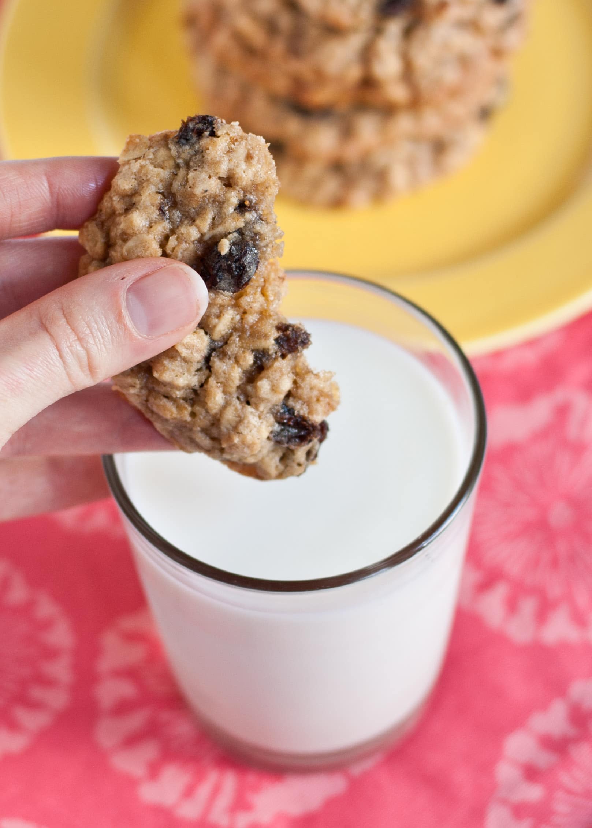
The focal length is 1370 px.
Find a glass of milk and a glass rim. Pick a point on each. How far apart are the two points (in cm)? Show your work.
Glass of milk: at (320, 546), depth ≈ 28.7 cm
Glass rim: at (371, 567), depth ≈ 26.4 cm
Offset across the image ≈ 1.0 cm
Depth offset = 28.7 - 26.4 = 2.3 cm
Straight-line distance = sqrt(offset across the image^2 + depth offset^2) = sqrt(1.0^2 + 2.3^2) = 2.5 cm
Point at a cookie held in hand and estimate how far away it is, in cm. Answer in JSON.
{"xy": [242, 319], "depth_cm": 26.5}
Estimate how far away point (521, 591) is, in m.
0.36
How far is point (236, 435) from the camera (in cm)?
26.4
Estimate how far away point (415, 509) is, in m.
0.29
